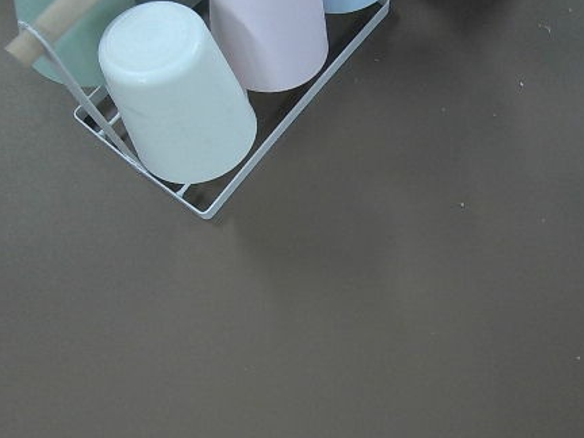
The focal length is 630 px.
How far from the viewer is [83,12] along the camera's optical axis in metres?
0.33

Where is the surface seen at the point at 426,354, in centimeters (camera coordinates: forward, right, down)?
(42.6, 9.3, 9.4)

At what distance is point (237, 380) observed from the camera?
43.2 cm

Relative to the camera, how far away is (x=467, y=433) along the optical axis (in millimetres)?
409

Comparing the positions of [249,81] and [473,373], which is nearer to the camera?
[249,81]

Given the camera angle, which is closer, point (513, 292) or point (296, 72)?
point (296, 72)

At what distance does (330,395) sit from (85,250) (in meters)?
0.20

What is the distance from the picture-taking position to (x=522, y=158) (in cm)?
46.2

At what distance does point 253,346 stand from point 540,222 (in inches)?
8.86

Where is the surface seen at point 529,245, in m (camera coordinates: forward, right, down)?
(0.442, 0.171, 0.019)

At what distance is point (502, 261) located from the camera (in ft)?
1.45

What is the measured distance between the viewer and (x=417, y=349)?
42.8cm

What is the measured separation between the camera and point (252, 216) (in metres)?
0.47

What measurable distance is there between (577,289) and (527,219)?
0.200 ft

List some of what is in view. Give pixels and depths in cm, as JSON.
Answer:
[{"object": "cup rack", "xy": [206, 214], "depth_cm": 46.2}]

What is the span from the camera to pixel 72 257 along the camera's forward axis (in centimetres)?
46.7

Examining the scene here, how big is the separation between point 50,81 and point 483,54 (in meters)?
0.34

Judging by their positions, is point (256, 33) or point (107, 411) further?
point (107, 411)
